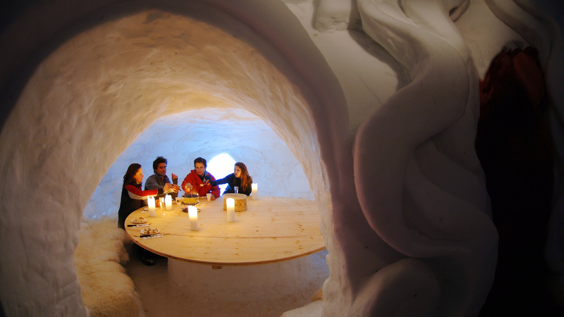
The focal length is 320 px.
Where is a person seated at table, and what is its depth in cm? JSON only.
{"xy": [137, 202], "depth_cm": 390.5}
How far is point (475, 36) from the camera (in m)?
1.508
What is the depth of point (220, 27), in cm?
144.9
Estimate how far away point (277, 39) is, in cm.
143.2
